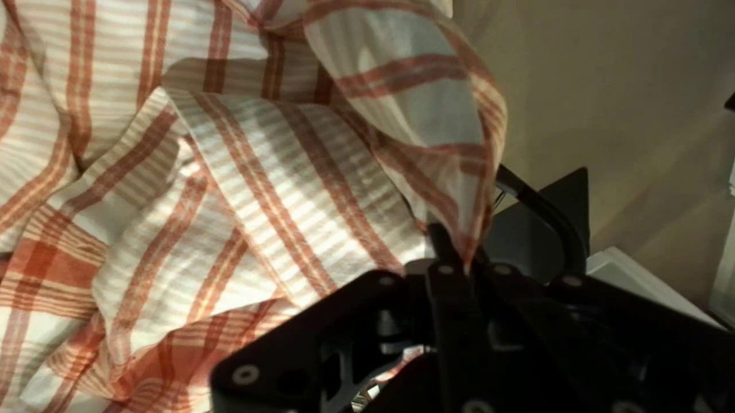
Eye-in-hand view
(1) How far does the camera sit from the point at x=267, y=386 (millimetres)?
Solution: about 83 millimetres
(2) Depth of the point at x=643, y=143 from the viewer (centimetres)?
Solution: about 193.6 centimetres
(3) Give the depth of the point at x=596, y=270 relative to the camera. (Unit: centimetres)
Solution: about 241.6 centimetres
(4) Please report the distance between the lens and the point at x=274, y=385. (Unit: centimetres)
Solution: about 8.4 centimetres
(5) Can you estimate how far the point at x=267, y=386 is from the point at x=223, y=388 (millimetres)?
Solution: about 8 millimetres
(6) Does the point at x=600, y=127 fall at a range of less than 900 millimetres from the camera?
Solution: no
